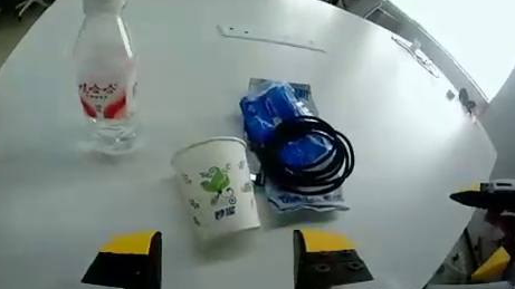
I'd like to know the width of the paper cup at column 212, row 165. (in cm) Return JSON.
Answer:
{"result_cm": 5.9}
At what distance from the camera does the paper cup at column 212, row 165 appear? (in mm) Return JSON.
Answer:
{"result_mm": 191}
